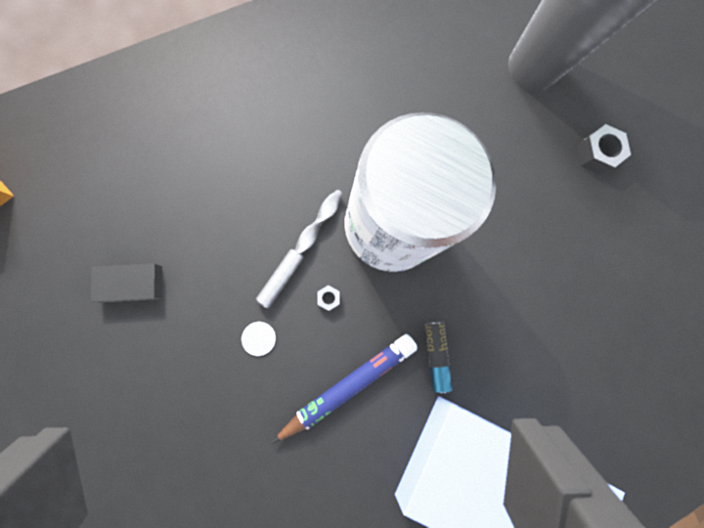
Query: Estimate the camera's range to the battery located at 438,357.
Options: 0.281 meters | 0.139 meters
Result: 0.281 meters
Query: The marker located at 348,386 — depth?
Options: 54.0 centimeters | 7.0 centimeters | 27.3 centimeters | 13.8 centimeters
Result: 27.3 centimeters
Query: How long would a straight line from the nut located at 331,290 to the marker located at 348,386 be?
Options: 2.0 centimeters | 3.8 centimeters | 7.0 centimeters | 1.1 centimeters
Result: 7.0 centimeters
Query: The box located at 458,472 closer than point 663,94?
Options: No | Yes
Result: Yes
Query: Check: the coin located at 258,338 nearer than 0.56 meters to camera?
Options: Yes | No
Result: Yes
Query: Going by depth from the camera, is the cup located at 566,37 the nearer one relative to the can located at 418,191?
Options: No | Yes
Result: No
